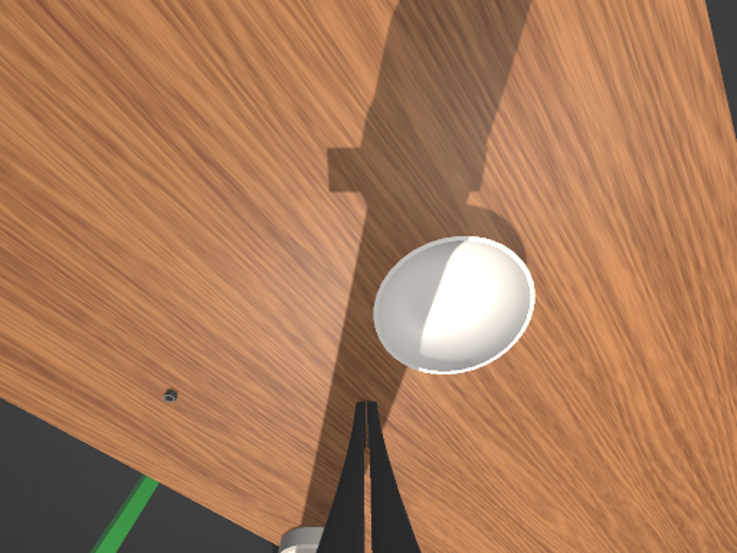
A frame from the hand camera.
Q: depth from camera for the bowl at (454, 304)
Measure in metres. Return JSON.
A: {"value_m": 0.216}
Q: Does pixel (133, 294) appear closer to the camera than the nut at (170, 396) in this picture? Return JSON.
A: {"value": true}
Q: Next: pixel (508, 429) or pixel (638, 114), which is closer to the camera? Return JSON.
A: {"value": "pixel (638, 114)"}
